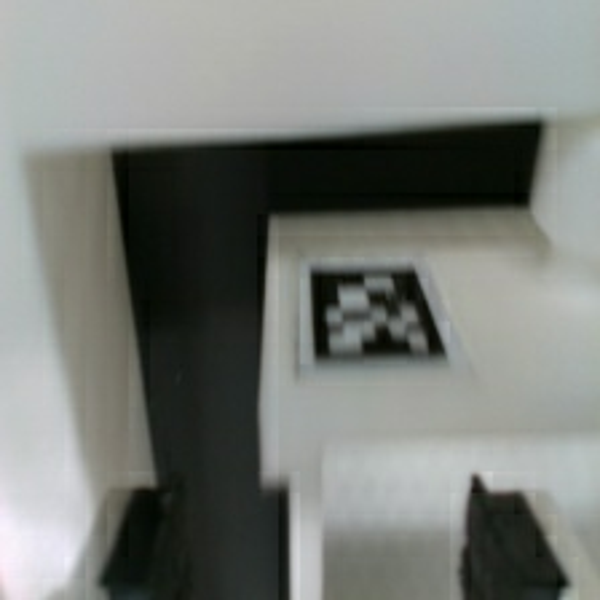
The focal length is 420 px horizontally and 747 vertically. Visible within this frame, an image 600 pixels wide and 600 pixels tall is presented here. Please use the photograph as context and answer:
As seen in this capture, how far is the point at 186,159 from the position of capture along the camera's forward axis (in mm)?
88

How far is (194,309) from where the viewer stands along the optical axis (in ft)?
0.319

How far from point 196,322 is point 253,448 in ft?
0.078

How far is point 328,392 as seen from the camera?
58 millimetres

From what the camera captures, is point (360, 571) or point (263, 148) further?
point (360, 571)

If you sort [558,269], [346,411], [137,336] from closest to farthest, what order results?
[346,411]
[558,269]
[137,336]

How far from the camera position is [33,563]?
0.256 feet

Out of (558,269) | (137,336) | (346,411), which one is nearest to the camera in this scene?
(346,411)

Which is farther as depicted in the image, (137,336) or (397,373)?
(137,336)

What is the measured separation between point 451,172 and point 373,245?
21 millimetres

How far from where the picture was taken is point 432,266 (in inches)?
3.09

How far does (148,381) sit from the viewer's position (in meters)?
0.102

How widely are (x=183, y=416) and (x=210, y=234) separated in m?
0.029

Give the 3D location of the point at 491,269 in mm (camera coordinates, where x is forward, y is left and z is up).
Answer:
(78, -34, 3)

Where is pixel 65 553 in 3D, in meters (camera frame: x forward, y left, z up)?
(0.078, 0.044, -0.027)

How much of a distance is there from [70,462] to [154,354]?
0.093ft

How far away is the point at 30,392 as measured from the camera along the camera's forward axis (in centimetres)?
6.9

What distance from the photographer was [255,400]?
0.340ft

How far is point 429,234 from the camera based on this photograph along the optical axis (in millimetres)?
86

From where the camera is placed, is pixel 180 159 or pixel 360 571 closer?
pixel 180 159

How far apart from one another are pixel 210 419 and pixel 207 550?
0.024 m

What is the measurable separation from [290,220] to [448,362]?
0.131ft

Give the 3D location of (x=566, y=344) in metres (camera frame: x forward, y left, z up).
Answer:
(0.064, -0.040, -0.004)
